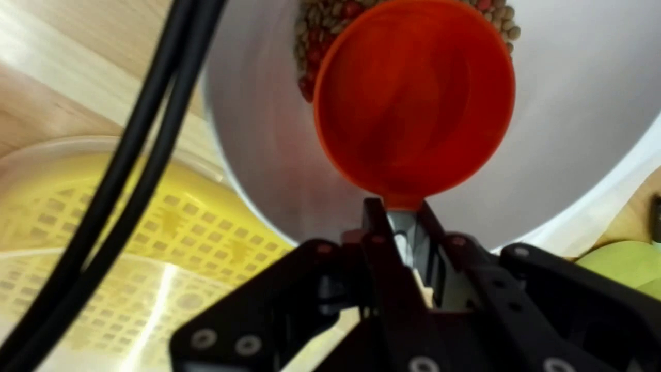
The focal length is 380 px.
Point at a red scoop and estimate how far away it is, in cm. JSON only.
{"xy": [413, 103], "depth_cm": 18.4}
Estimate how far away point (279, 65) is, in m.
0.167
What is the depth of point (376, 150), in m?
0.192
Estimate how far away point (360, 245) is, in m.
0.131
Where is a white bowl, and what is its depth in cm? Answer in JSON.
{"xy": [578, 103], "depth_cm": 17.0}
